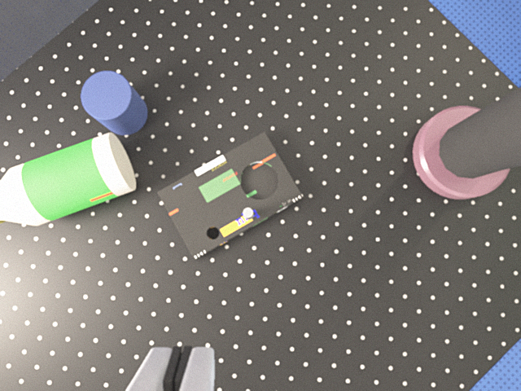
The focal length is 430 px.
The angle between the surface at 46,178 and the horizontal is 0 degrees.
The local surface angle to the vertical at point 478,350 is 90 degrees.
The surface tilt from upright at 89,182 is 59 degrees.
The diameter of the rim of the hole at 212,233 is 1.2 cm.
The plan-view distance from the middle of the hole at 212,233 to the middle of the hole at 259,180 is 6.7 cm.
